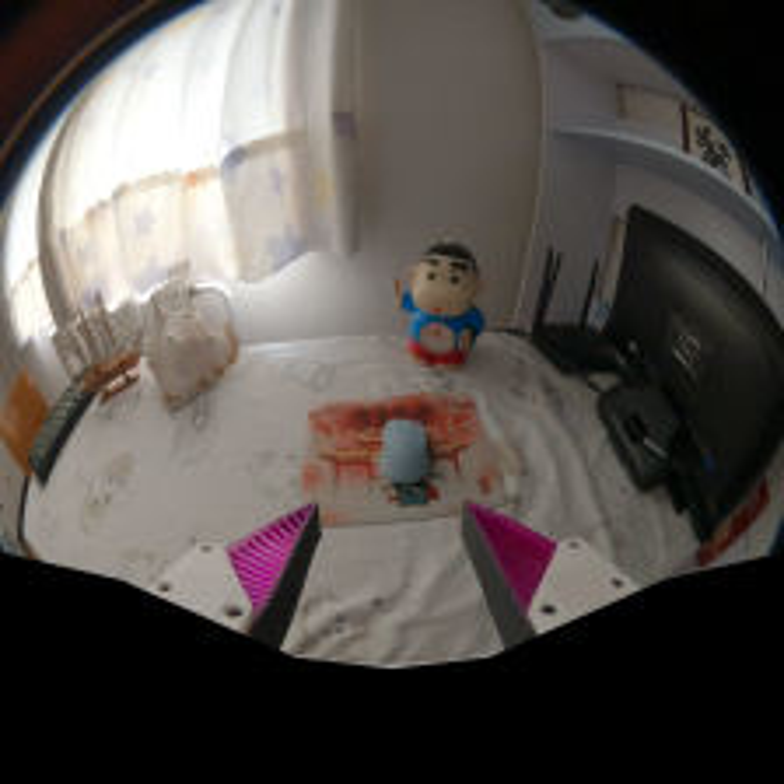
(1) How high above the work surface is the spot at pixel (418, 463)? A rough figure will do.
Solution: 1 in
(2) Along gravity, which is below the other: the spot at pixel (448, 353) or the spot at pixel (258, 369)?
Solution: the spot at pixel (258, 369)
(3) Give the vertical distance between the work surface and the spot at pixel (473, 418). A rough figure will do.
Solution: 0 in
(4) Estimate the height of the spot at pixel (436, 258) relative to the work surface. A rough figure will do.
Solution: 8 in
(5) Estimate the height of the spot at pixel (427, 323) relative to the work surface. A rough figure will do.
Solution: 3 in
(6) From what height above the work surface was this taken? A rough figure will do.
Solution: 14 in
